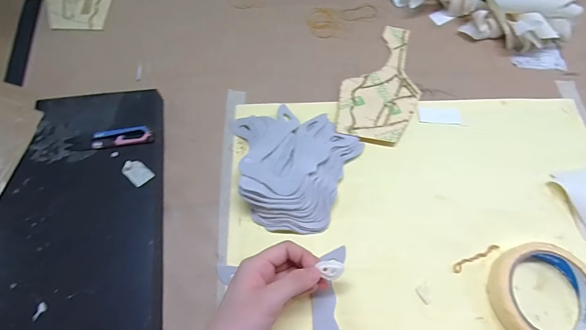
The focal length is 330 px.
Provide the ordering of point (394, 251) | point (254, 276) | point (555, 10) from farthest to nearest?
point (555, 10) > point (394, 251) > point (254, 276)

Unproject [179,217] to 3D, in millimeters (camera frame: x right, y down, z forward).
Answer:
(-124, 57, 362)

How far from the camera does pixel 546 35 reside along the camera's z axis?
1.461 feet

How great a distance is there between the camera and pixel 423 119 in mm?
417

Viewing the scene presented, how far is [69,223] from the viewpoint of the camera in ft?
1.094

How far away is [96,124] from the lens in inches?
15.00

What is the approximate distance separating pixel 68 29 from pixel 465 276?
0.583m

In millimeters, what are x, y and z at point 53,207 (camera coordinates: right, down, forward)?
(-245, 43, 340)

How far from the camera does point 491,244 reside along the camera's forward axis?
352 mm

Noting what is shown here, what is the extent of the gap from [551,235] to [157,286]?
0.411 metres

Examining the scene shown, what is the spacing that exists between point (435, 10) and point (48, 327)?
1.981 ft

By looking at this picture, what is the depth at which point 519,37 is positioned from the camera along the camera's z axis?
0.447 m

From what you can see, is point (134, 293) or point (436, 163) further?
point (436, 163)

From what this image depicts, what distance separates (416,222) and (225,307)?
216 mm

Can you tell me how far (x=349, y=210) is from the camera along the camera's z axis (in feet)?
1.208

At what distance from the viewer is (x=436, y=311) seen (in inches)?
12.83

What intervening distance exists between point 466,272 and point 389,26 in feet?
1.128

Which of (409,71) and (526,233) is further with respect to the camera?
(409,71)

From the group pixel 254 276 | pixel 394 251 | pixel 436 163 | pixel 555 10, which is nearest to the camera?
pixel 254 276

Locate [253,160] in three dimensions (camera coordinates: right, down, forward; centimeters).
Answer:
(-4.2, -0.5, 36.1)

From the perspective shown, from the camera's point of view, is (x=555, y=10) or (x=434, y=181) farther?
(x=555, y=10)

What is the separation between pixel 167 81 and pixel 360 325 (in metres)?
0.373

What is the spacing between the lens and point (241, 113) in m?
0.421
